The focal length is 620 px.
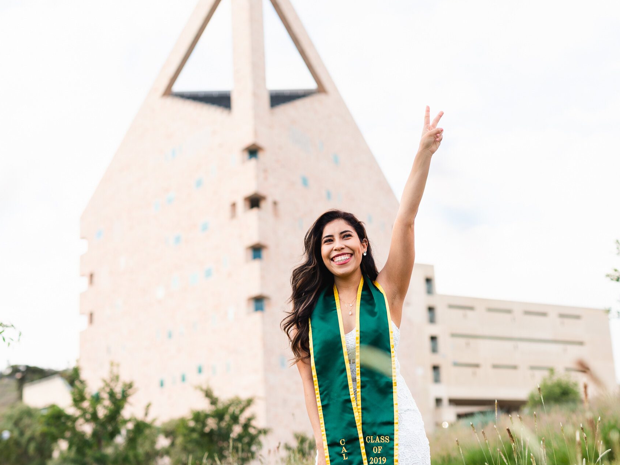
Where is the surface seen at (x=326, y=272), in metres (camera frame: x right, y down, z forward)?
(0.08, 0.19, 2.87)

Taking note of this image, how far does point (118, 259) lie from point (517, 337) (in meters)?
45.6

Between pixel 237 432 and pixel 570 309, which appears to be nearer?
pixel 237 432

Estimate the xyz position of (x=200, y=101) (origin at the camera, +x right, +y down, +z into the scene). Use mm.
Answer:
(-5921, -7074, 33307)

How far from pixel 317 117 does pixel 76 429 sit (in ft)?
71.1

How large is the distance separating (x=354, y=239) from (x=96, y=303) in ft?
112

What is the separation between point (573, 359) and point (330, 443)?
3.48 ft

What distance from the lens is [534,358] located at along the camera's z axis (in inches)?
2555

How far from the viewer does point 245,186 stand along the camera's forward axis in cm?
2845

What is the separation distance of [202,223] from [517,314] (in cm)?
4552

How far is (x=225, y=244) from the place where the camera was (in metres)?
29.0

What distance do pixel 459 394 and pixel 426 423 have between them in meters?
11.6

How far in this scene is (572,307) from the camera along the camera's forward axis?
229ft

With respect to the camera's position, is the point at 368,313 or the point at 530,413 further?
the point at 530,413

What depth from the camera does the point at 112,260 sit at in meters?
34.1

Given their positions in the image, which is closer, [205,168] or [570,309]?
[205,168]

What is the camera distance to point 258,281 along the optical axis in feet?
88.2

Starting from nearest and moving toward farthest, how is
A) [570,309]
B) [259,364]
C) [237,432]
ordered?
1. [237,432]
2. [259,364]
3. [570,309]

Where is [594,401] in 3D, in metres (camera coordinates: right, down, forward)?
(4.99, 2.97, 11.02)

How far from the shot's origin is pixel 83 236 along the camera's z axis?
3638 cm

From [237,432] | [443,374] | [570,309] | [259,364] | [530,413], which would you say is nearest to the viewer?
[530,413]

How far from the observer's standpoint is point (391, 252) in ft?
8.68

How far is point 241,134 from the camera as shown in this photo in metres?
29.0
